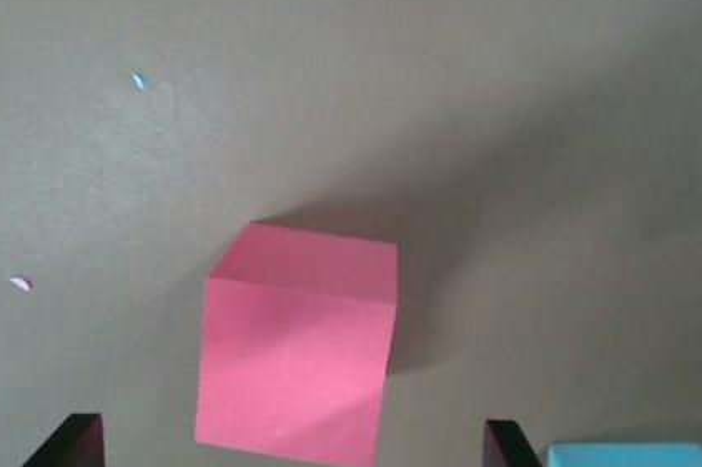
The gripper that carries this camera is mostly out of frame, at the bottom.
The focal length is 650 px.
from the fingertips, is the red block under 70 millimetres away yep
